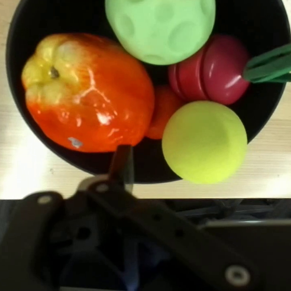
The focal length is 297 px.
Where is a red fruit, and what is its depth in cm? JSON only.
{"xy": [93, 92], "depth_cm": 16.3}
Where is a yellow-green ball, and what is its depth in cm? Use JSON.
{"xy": [203, 141], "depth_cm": 19.3}
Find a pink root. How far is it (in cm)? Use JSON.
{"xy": [225, 68], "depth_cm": 19.4}
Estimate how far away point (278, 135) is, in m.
0.32
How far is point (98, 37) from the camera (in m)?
0.17
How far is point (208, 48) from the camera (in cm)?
19.5
